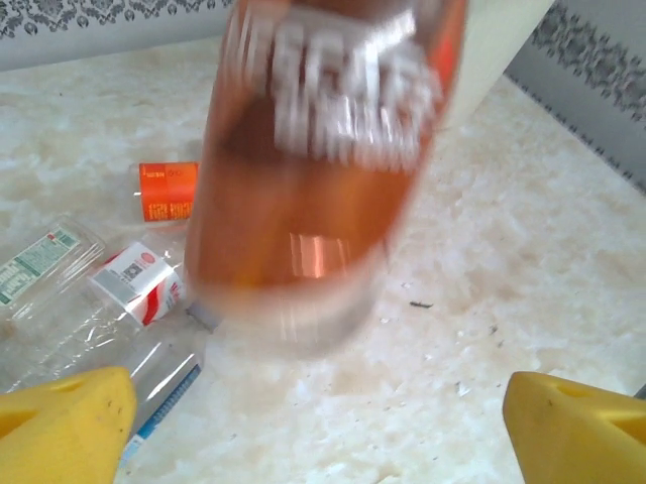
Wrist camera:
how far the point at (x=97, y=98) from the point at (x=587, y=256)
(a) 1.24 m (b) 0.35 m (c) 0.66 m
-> (c) 0.66 m
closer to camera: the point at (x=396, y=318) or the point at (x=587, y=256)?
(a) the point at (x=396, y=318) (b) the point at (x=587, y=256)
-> (a) the point at (x=396, y=318)
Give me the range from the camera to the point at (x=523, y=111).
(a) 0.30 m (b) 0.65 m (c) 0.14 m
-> (b) 0.65 m
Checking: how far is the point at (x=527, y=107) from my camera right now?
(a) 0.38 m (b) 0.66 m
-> (b) 0.66 m
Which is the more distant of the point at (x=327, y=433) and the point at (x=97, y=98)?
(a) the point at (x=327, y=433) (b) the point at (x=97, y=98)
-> (b) the point at (x=97, y=98)
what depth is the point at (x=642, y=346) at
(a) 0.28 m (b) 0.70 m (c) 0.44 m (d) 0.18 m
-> (c) 0.44 m
